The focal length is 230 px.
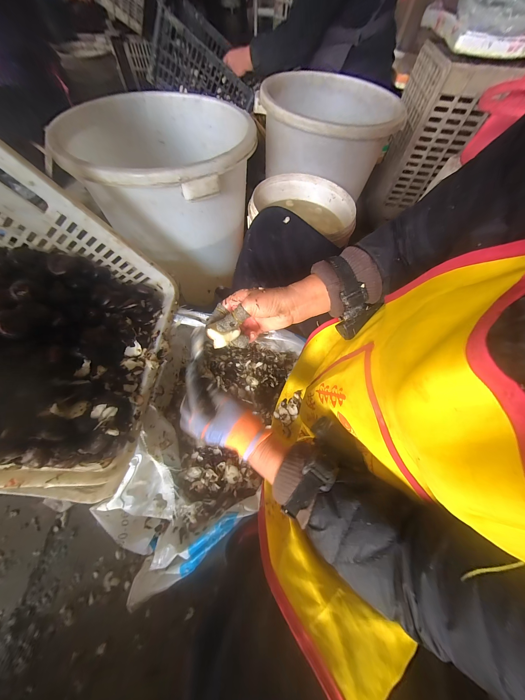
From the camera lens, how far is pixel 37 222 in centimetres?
41.8

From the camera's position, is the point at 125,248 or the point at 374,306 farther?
the point at 125,248

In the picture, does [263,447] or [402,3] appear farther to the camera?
[402,3]

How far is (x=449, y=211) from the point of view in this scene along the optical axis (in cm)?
22.4

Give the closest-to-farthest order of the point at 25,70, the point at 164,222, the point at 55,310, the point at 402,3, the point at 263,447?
the point at 263,447, the point at 55,310, the point at 164,222, the point at 25,70, the point at 402,3

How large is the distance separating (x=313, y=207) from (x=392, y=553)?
34.96 inches

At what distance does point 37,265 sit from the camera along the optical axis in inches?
17.27

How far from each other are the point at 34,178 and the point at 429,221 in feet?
1.859

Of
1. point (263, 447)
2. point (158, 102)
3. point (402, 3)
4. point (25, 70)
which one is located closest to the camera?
point (263, 447)

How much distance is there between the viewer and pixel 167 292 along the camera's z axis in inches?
21.20

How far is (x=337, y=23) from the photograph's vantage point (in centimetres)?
86.1

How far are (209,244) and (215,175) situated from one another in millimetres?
193

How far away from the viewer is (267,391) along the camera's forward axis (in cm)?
65.2

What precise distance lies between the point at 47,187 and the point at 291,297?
0.430 metres

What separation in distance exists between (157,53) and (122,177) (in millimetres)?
1096

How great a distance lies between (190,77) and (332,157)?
943 mm

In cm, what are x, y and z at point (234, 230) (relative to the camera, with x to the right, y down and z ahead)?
(-8.6, -36.4, 69.2)

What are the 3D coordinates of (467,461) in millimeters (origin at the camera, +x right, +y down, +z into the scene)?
(104, 56, 114)

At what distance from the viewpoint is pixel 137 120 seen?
2.224 ft

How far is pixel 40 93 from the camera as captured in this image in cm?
97.3

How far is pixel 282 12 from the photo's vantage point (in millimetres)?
1475

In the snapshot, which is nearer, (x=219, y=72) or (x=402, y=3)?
(x=219, y=72)

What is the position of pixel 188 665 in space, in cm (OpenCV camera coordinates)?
(-15.4, 65.5, 47.1)
